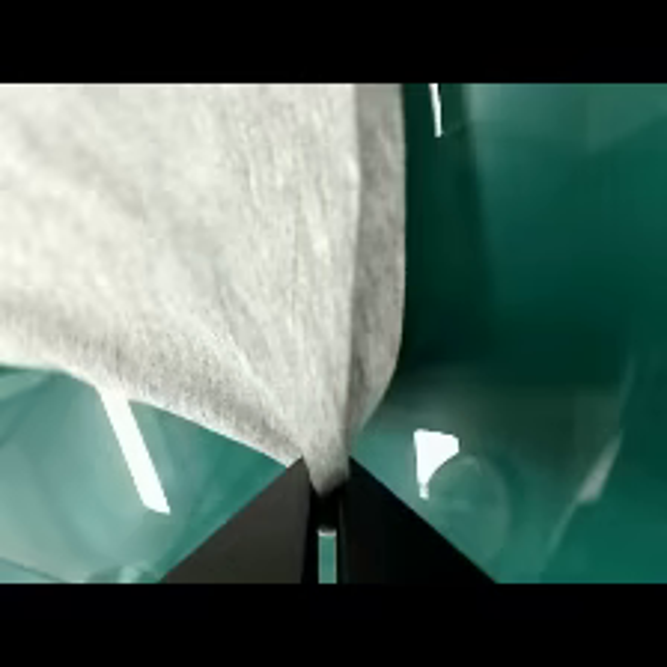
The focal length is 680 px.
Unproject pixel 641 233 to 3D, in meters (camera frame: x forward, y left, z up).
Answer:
(0.135, -0.069, 0.027)

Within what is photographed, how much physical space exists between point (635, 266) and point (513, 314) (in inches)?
1.04

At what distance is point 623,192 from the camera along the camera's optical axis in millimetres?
133

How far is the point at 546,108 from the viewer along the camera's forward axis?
13.1cm

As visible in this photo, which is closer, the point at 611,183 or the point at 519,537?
the point at 611,183

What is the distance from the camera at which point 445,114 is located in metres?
0.140

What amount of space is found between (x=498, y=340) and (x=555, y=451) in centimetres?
3.3

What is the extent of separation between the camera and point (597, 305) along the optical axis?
146 mm

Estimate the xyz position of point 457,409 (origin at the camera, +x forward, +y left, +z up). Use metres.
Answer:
(0.174, -0.043, -0.010)

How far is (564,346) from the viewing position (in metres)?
0.153

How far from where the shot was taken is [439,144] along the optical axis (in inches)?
5.63

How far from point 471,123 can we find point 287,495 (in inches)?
3.31

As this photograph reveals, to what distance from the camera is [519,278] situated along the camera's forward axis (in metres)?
0.150

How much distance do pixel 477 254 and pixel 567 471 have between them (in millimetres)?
60

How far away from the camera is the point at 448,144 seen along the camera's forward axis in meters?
0.142

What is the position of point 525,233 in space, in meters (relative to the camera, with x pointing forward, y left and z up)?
(0.144, -0.050, 0.029)

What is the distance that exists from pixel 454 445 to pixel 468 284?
0.046 meters

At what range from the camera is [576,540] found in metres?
0.179
